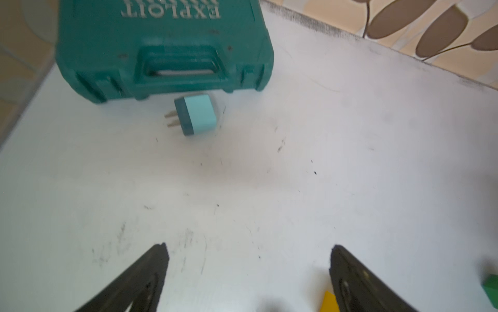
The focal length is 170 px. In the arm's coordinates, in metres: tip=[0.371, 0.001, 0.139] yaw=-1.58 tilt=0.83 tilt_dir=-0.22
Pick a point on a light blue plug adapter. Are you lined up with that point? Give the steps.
Light blue plug adapter: at (196, 114)
Going straight down, the gripper lands at: (226, 236)
Error right in the image ≈ -0.045 m
Error up in the image ≈ 0.133 m
Image right, in the arm's axes = (cos(yaw), sin(yaw)) = (cos(-1.58), sin(-1.58)) = (-0.009, -1.000)
Image up, in the arm's axes = (-sin(yaw), cos(yaw)) = (1.000, -0.009)
Move = error right × image right + error up × image up = -0.045 × (-0.009, -1.000) + 0.133 × (1.000, -0.009) = (0.133, 0.044) m
Target = tip + move = (0.371, 0.001) + (0.133, 0.044) = (0.504, 0.045) m
Distance to move = √(0.133² + 0.044²) = 0.140 m
Lined up (within 0.02 m)? 0.140 ≥ 0.02, so no
